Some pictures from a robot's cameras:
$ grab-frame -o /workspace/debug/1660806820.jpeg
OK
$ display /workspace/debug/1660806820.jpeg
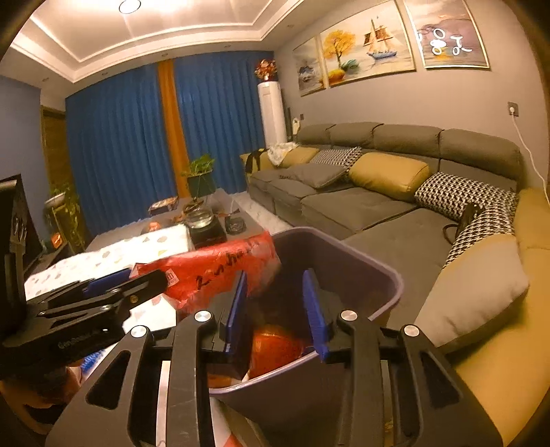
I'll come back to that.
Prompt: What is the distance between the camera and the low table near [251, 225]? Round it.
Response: 4 ft

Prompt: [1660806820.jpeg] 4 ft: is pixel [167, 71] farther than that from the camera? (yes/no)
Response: Yes

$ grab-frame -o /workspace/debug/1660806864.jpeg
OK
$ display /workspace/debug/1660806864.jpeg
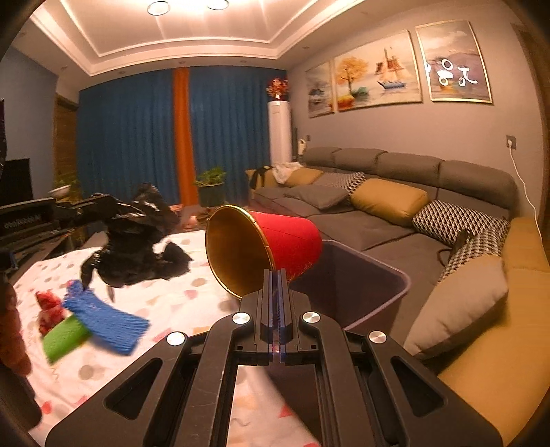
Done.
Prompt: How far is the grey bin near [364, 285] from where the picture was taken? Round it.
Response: 1 ft

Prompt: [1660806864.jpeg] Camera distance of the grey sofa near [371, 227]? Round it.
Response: 4 ft

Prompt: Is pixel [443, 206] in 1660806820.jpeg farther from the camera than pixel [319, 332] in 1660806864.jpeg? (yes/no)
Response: Yes

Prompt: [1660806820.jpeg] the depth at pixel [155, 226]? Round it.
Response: 4 ft

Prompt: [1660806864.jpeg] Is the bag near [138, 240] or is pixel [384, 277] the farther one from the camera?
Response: Pixel [384, 277]

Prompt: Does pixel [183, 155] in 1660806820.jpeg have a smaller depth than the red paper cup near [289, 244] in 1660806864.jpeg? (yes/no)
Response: No

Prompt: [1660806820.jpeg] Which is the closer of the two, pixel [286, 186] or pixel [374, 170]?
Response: Pixel [374, 170]

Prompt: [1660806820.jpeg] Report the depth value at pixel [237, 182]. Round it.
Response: 11 ft

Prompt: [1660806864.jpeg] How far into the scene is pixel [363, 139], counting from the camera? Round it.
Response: 7 ft

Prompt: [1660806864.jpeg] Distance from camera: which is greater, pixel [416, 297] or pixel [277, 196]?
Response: Pixel [277, 196]

